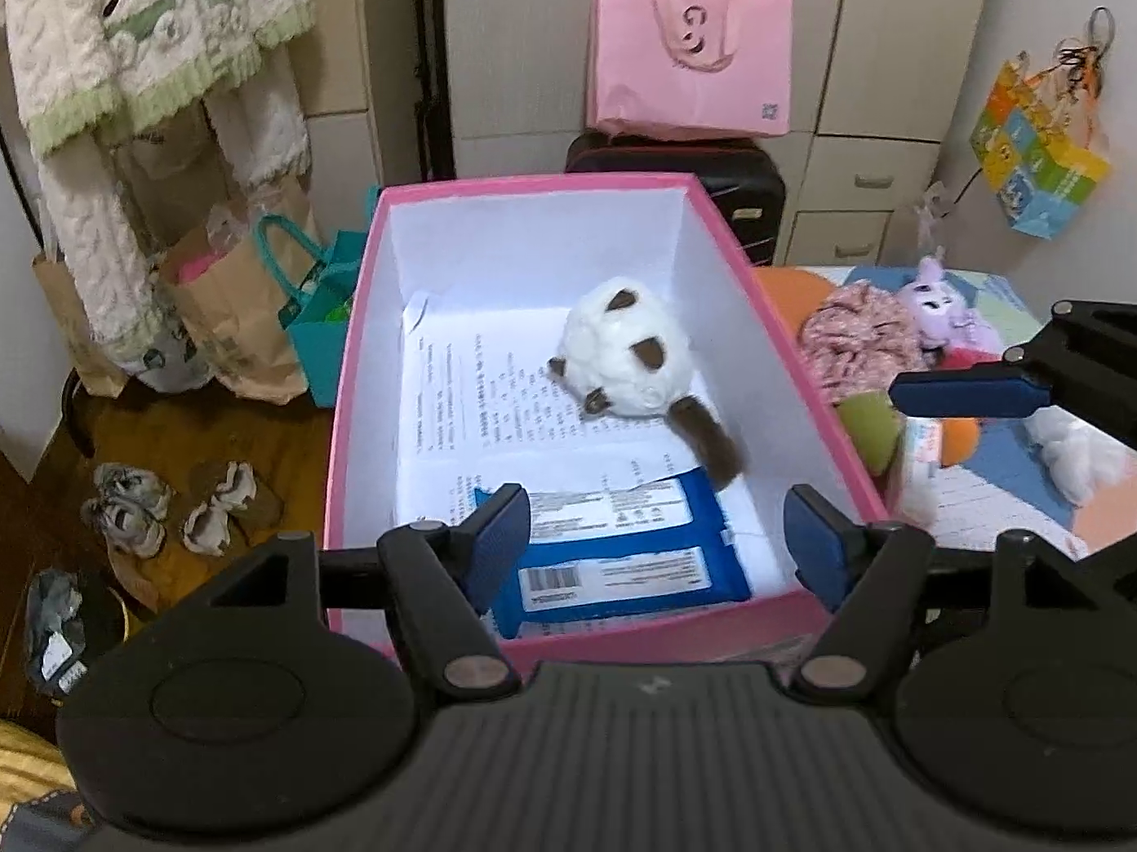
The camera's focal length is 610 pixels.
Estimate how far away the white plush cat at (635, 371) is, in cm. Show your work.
True size ≈ 14.0 cm
Endpoints: (578, 299), (726, 485)
Size in pixels = sqrt((726 - 578)^2 + (485 - 299)^2) = 238 px
Depth = focal length * true size / size in pixels = 610 * 14.0 / 238 = 35.9 cm
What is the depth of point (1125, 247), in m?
0.754
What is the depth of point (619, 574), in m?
0.283
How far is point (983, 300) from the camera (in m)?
0.527
